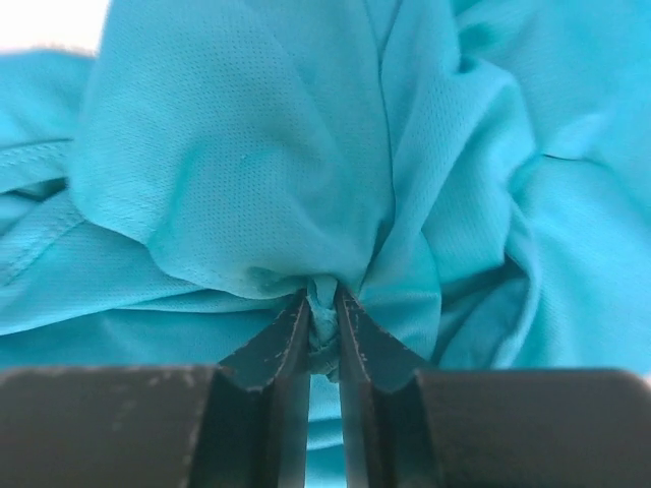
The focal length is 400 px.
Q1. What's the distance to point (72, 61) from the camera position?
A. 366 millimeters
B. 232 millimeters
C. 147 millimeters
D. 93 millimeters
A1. C

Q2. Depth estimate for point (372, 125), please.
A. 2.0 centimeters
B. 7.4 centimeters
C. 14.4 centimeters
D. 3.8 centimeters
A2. C

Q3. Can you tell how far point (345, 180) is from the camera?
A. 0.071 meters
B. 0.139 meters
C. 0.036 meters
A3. B

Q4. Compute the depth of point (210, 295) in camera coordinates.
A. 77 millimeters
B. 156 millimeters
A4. B

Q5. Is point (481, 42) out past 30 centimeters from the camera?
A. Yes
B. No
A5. B

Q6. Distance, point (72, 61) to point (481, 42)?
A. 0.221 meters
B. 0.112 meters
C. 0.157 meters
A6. C

